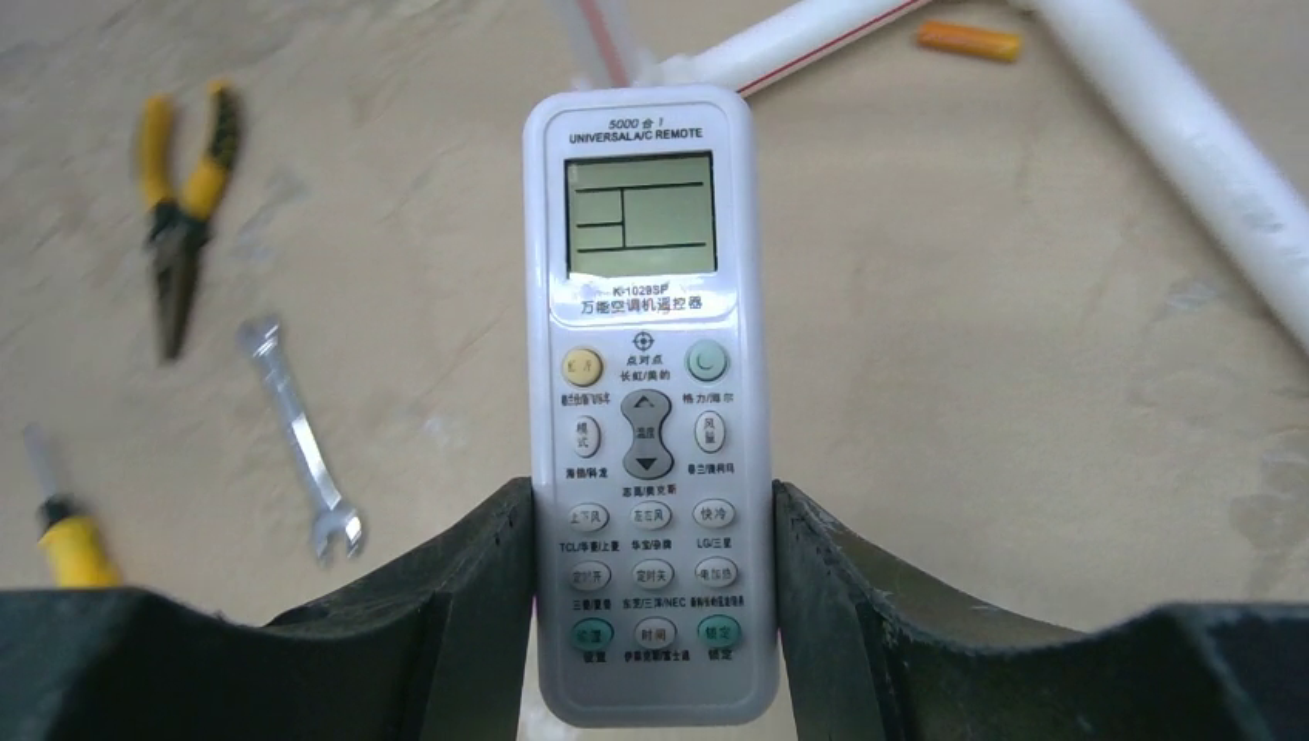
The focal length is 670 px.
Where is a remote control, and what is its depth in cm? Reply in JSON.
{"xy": [652, 459], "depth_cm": 13.0}
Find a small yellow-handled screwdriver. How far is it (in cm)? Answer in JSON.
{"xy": [84, 570], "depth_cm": 30.1}
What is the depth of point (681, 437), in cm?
13.1
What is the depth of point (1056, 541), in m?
0.238
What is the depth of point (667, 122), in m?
0.136
